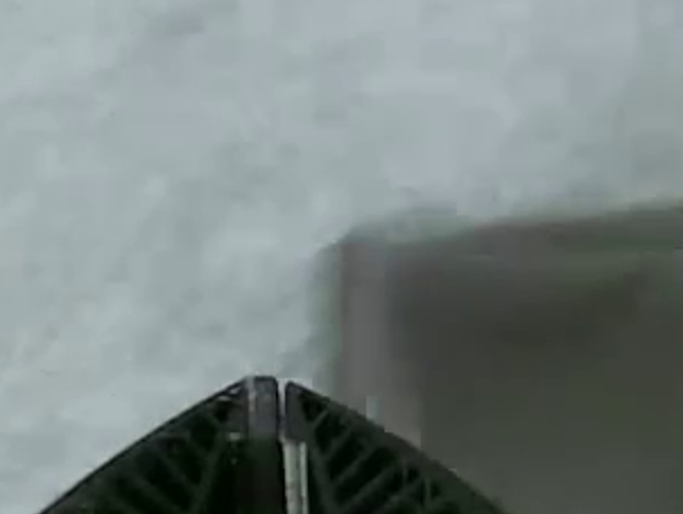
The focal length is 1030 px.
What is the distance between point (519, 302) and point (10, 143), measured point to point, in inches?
5.0 inches
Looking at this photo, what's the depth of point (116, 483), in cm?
10.7 centimetres
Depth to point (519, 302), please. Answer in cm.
24.7 centimetres
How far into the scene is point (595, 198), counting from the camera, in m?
0.255 metres
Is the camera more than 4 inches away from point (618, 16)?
yes
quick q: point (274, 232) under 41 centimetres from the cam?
yes
